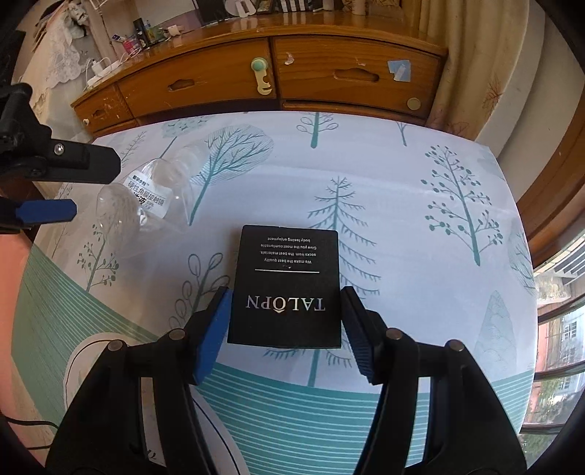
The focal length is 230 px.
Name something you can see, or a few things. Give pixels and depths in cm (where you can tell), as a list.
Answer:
- black card (285, 288): 12.2 cm
- curtain (471, 65)

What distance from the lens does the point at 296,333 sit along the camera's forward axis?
0.110m

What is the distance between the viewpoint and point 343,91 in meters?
0.391

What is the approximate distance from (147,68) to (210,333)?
0.643m

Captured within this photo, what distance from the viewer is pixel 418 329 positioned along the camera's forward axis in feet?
0.358

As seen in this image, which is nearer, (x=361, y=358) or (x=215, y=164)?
(x=361, y=358)

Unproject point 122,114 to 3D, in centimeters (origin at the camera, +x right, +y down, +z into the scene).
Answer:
(-54.9, -39.1, 52.9)

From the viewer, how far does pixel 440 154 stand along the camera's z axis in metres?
0.178

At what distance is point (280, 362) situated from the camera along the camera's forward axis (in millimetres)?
111

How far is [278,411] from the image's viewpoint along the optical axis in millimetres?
96

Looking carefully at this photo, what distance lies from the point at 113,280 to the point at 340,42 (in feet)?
1.584

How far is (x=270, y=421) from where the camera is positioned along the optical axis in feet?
0.305

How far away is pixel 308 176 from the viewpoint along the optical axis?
0.576 feet

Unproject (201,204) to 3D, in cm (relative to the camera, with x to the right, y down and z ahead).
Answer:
(-6.9, -2.2, 17.5)

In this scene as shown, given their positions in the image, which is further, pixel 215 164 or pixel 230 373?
pixel 215 164

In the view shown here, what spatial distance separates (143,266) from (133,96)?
2.085ft

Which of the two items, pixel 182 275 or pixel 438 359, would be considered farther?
pixel 182 275

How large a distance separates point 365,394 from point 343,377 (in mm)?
17
